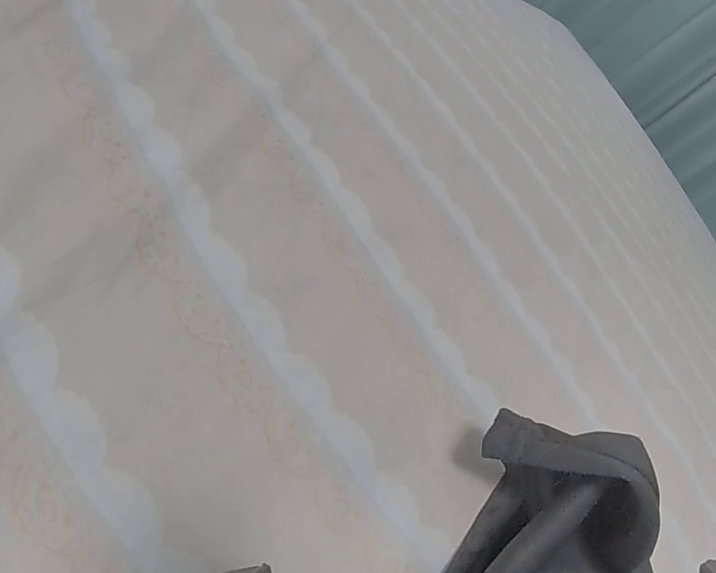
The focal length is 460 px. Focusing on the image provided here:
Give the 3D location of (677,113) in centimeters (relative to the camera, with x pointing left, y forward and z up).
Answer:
(-90.2, 112.6, 55.0)

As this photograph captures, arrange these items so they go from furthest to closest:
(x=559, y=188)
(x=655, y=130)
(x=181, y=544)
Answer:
1. (x=655, y=130)
2. (x=559, y=188)
3. (x=181, y=544)

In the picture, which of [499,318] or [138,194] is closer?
[138,194]

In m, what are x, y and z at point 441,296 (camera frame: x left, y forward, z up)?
(-0.043, 0.240, -0.005)

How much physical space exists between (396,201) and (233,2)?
17.1 centimetres

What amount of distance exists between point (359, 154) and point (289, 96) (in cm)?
5.1

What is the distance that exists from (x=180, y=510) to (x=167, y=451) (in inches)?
0.73

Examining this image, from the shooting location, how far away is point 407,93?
338 millimetres

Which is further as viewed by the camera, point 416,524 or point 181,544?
point 416,524

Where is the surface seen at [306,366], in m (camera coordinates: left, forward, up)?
(0.020, 0.180, -0.030)

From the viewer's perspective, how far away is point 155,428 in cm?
14.1

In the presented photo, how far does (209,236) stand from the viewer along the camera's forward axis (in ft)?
0.62

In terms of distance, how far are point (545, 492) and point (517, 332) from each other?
0.12 metres

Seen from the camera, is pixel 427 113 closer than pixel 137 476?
No

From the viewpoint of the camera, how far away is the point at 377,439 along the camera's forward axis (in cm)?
17.8

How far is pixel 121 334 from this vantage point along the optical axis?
151mm

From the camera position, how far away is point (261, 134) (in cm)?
23.2

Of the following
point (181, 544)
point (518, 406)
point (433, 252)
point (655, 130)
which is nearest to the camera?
point (181, 544)

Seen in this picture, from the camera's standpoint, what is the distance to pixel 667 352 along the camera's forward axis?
37.4cm

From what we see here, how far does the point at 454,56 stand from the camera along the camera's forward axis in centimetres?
43.3

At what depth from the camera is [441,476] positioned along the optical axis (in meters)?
0.18

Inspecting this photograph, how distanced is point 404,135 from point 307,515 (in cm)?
23.9

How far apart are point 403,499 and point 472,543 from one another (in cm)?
3.5
